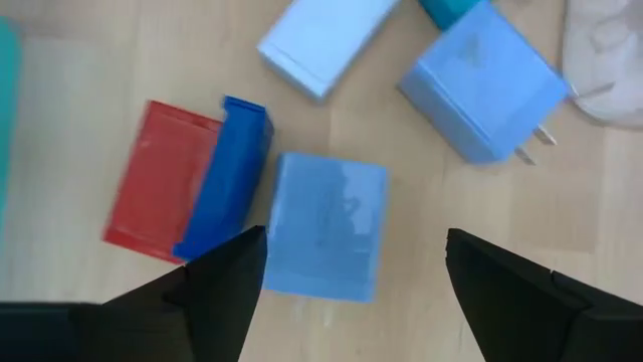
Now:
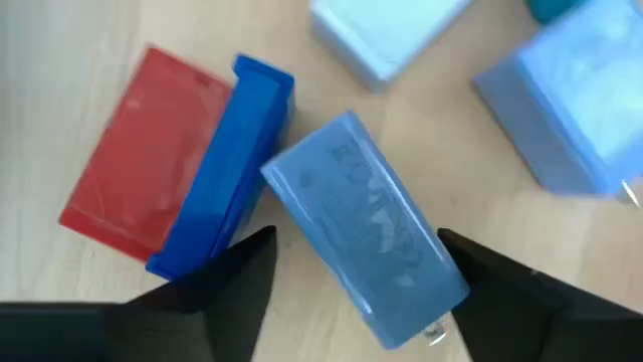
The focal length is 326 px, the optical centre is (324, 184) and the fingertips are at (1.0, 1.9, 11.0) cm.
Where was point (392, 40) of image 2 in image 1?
[324, 66]
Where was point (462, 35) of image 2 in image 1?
[384, 47]
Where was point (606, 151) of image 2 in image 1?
[492, 126]
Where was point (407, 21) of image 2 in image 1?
[333, 49]
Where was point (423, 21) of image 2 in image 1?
[345, 48]
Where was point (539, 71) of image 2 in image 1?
[436, 73]
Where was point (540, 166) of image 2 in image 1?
[459, 145]
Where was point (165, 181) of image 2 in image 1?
[176, 200]
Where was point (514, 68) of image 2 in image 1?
[419, 72]
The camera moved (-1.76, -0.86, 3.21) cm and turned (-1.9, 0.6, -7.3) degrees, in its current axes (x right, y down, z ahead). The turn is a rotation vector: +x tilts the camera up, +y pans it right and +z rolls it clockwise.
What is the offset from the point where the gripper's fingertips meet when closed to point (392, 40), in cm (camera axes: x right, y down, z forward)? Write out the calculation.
Match in image 1: (324, 66)
Lens distortion: small
Corrected for the turn = (324, 66) rotated by (1.9, -0.6, 7.3) degrees = (336, 54)
Disparity in x = 336 - 392 = -56 px
Pixels from centre = 336 - 324 = 12 px
Depth = (focal length · move right - pixels from centre · move ahead) / disparity = (326 · (-1.76) - 12 · 3.21) / (-56) = (-573.76 - 38.52) / (-56) = -612.28 / (-56) = 10.9 cm
Right of the camera = (x - centre x) · depth / focal length = (392 - 324) · 10.9 / 326 = 2.3 cm
Down from the camera = (y - centre y) · depth / focal length = (40 - 184) · 10.9 / 326 = -4.8 cm
From the fingertips = (right, down, depth) - fingertips = (2.3, -4.8, 10.9) - (1.0, 1.9, 11.0) = (1.3, -6.7, -0.1) cm
Is that point where the fingertips would close? no
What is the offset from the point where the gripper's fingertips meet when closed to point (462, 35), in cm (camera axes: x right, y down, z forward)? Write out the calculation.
Match in image 1: (384, 47)
Lens distortion: small
Corrected for the turn = (384, 47) rotated by (1.9, -0.6, 7.3) degrees = (399, 43)
Disparity in x = 399 - 462 = -63 px
Pixels from centre = 399 - 324 = 75 px
Depth = (focal length · move right - pixels from centre · move ahead) / disparity = (326 · (-1.76) - 75 · 3.21) / (-63) = (-573.76 - 240.75) / (-63) = -814.51 / (-63) = 12.9 cm
Right of the camera = (x - centre x) · depth / focal length = (462 - 324) · 12.9 / 326 = 5.5 cm
Down from the camera = (y - centre y) · depth / focal length = (35 - 184) · 12.9 / 326 = -5.9 cm
From the fingertips = (right, down, depth) - fingertips = (5.5, -5.9, 12.9) - (1.0, 1.9, 11.0) = (4.5, -7.8, 1.9) cm
Is that point where the fingertips would close? no
